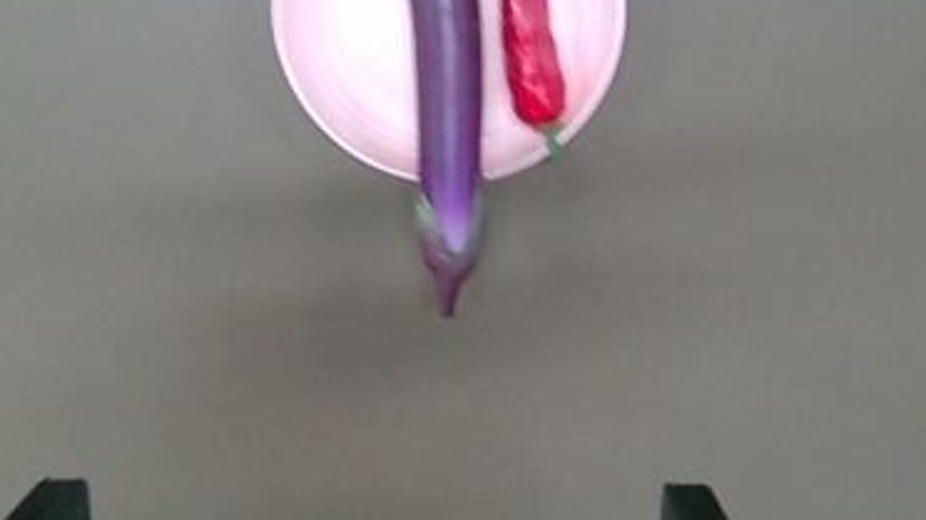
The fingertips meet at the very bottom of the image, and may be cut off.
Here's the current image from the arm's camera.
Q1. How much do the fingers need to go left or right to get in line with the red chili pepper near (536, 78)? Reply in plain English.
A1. For the red chili pepper near (536, 78): 0.063 m to the right.

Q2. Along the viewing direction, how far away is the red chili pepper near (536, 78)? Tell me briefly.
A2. About 0.541 m.

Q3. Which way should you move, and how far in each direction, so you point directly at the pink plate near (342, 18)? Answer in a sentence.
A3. Move 0.048 m to the left and 0.097 m up to align with the pink plate near (342, 18).

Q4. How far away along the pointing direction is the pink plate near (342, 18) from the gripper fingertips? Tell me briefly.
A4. Roughly 0.406 m.

